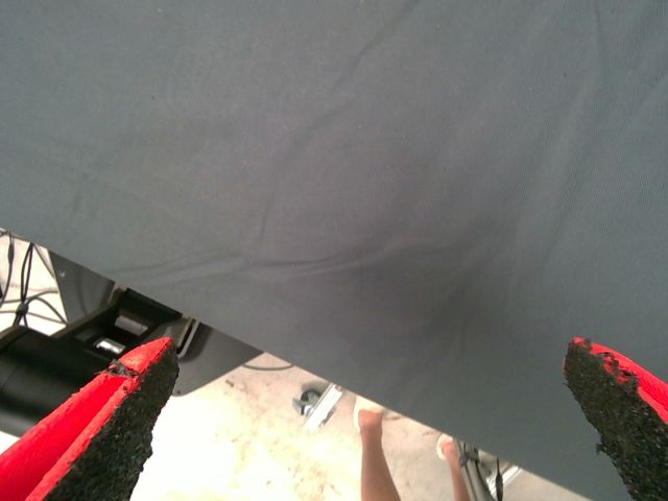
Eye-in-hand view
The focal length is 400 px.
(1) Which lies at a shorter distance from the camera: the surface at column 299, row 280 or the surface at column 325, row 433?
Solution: surface at column 299, row 280
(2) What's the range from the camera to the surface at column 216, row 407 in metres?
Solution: 1.34
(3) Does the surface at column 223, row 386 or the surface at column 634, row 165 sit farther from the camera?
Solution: surface at column 223, row 386
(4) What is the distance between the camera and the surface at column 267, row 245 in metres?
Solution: 0.28
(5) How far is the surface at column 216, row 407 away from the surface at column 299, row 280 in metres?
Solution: 1.23
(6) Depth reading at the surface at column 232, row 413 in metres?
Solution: 1.34
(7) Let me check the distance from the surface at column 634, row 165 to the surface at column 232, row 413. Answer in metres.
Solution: 1.37
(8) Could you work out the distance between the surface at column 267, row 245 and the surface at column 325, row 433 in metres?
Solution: 1.29
